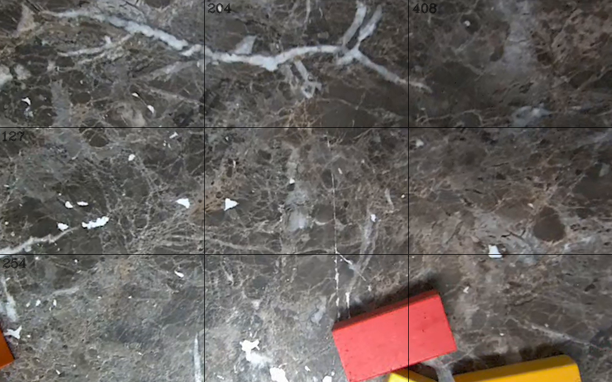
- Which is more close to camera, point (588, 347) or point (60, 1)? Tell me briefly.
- Point (588, 347), it seems.
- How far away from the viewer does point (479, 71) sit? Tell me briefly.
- Depth: 23.2 cm.
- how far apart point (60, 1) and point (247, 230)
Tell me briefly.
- Best guess: 16.8 cm.
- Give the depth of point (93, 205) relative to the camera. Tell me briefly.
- The camera is 26.4 cm from point (93, 205).
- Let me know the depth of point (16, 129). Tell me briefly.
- Close to 27.3 cm.
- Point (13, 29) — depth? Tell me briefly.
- Somewhere near 27.4 cm.
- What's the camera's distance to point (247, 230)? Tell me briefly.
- Its depth is about 25.0 cm.
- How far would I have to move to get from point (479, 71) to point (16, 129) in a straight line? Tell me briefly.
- The distance is about 27.2 cm.
